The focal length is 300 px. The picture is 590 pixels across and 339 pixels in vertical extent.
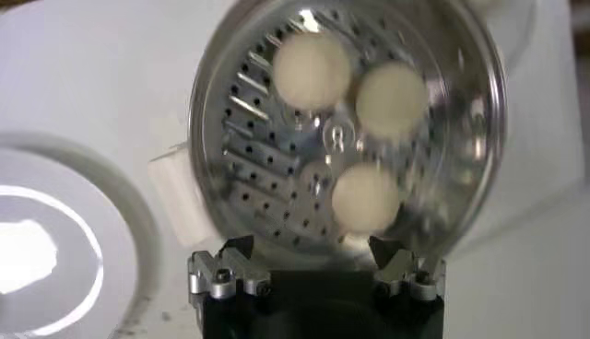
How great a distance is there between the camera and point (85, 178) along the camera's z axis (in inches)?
15.45

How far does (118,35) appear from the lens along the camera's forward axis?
0.388 metres

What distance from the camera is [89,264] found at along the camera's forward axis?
0.423 meters

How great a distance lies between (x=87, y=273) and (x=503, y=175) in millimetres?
737

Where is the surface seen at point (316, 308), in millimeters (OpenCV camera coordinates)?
(8, 62, 137)

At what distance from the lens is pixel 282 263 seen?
12.49 inches

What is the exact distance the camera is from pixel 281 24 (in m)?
0.293

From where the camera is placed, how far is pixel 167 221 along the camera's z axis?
1.453 ft

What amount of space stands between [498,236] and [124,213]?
2.170ft

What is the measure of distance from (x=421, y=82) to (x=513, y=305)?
19.15 inches

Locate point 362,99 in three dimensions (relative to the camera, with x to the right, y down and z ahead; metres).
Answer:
(0.066, -0.072, 0.308)

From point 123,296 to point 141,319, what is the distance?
2.12 inches

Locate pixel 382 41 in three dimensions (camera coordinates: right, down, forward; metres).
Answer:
(0.090, -0.139, 0.324)

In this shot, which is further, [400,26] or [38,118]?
[38,118]

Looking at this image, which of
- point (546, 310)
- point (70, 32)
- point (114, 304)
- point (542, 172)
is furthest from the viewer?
point (542, 172)

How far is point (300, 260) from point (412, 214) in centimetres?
14.1

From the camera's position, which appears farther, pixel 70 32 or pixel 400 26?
pixel 70 32

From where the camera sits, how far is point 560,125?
602mm

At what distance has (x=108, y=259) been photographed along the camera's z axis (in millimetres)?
425

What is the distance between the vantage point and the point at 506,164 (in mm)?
586

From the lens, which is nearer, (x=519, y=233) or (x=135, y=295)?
(x=135, y=295)

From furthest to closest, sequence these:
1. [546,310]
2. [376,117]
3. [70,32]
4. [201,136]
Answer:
1. [546,310]
2. [70,32]
3. [376,117]
4. [201,136]

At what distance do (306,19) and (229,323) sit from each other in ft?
0.914
